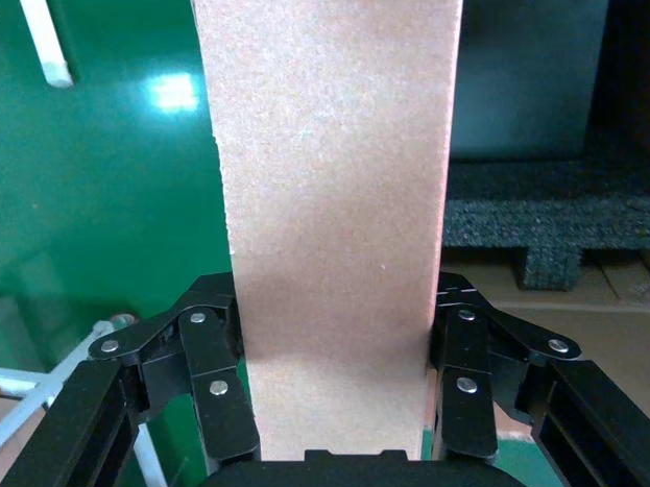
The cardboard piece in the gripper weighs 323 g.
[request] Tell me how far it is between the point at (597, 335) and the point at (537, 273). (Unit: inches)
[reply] 2.6
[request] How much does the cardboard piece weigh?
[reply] The cardboard piece weighs 323 g.
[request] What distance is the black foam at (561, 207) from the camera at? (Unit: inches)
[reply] 14.2
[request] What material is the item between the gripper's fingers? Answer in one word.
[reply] Cardboard
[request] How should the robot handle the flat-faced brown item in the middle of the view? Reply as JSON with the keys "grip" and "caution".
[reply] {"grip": "hold it by its two opposite long sides", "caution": "squeeze gently so it does not crush or dent"}
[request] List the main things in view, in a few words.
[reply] Brown cardboard piece, black gripper, green surface, dark foam, white strip, pale metal bars
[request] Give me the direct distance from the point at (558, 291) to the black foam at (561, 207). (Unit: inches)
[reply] 3.2
